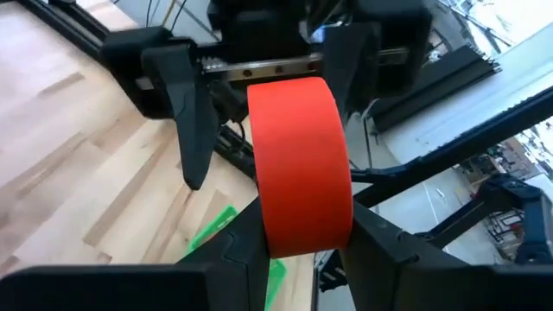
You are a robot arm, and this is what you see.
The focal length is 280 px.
**Question:** Estimate the physical length of the red-rimmed tape roll from the picture.
(A) 56 millimetres
(B) 34 millimetres
(C) 13 millimetres
(D) 21 millimetres
**Answer:** A

**Question:** Would a 10 millimetres slot accommodate the red-rimmed tape roll widthwise?
(A) No
(B) Yes
**Answer:** A

**Question:** distance from camera to the red-rimmed tape roll?
(A) 81 millimetres
(B) 149 millimetres
**Answer:** A

